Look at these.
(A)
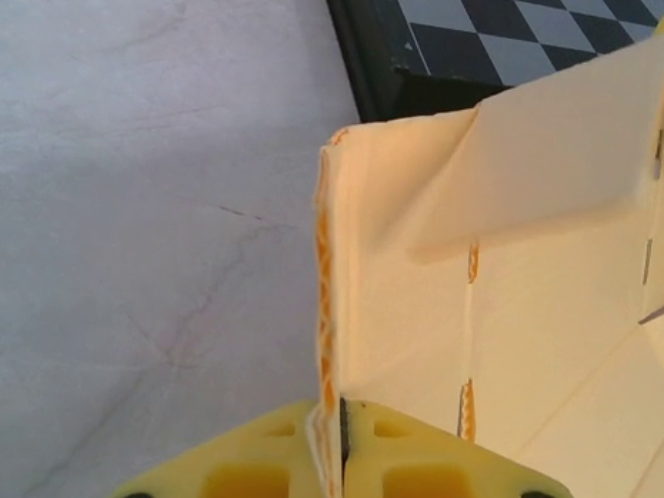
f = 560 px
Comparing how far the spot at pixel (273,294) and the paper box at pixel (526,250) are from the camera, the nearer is the paper box at pixel (526,250).
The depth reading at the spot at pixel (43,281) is 18.9 centimeters.
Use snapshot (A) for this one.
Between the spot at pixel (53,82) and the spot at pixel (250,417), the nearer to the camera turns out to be the spot at pixel (250,417).
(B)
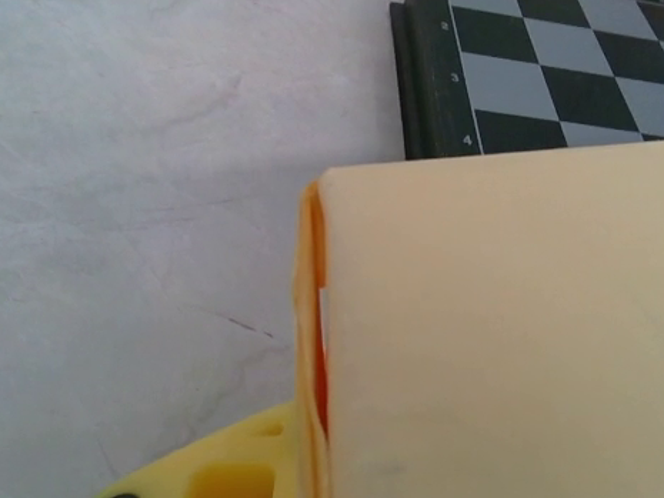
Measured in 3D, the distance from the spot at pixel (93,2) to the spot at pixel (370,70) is 15.7 centimeters.
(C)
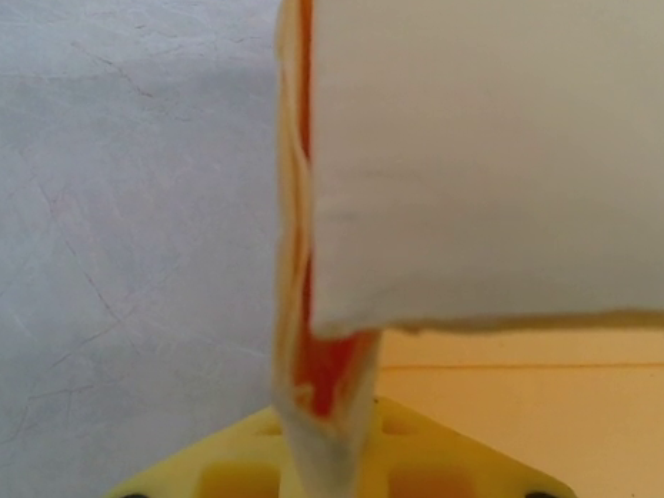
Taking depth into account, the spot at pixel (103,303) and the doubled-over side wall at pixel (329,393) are 9.7 centimeters apart.
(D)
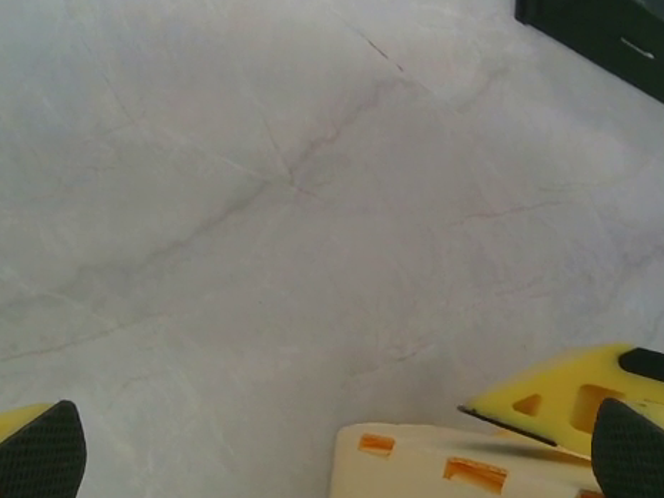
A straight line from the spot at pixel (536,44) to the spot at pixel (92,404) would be 23.8 centimeters long.
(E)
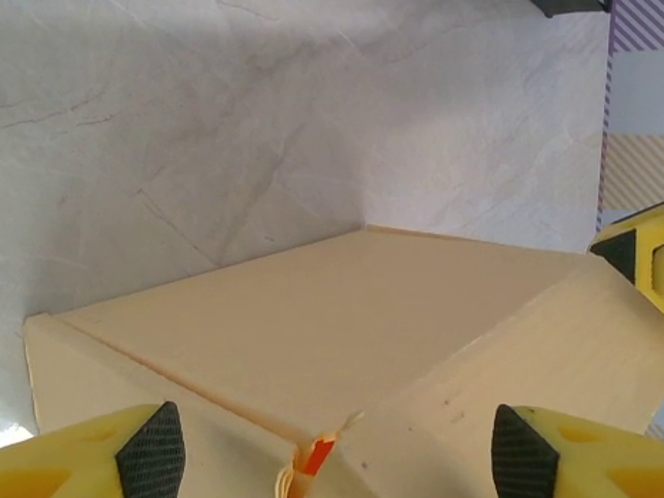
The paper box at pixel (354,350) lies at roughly 12.5 centimeters from the camera.
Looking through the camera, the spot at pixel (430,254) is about 20.4 centimeters away.
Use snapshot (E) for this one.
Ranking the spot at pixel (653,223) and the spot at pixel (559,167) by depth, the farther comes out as the spot at pixel (559,167).
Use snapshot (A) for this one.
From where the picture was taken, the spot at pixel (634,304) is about 22.4 centimeters away.
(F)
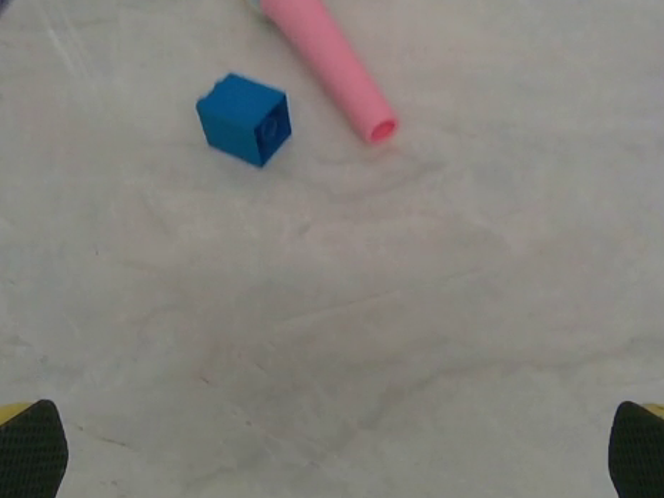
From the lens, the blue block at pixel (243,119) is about 29.0 centimeters away.
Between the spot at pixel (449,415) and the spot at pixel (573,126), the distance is 18.6 centimeters.
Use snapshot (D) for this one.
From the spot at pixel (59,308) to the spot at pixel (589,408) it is 13.2 centimeters.
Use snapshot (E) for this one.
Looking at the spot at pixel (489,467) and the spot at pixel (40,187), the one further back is the spot at pixel (40,187).
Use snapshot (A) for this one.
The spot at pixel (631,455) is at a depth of 20.9 centimeters.
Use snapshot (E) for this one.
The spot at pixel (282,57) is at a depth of 20.6 centimeters.
